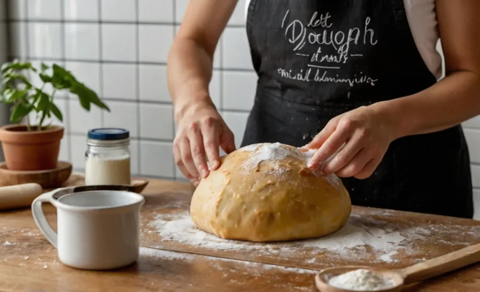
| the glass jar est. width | 0.07 m. |
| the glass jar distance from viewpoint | 1.56 m. |
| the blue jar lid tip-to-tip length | 0.07 m. |
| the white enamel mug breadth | 0.13 m. |
